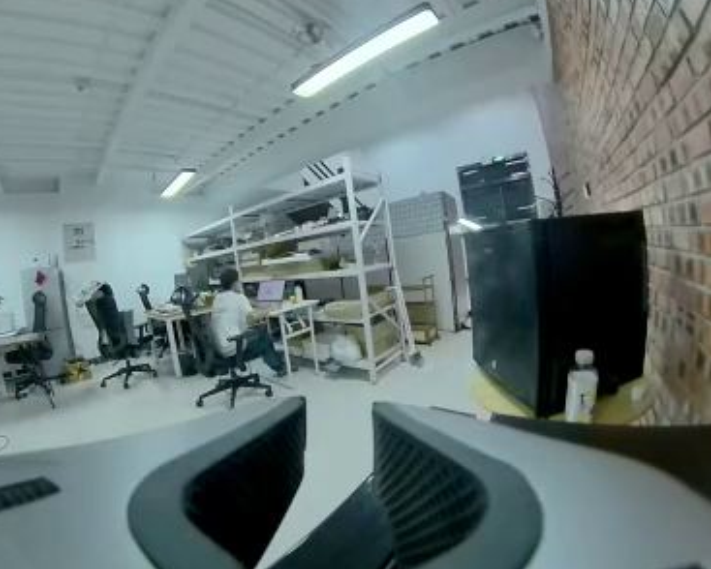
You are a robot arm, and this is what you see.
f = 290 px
Is the point at 336,206 farther from the camera than the bottle near 582,388, or is it the other way around? the point at 336,206
Say which is nearer to the lens: the point at 212,225 or the point at 293,107. the point at 293,107
closer one? the point at 558,202 / the point at 260,28 the point at 260,28
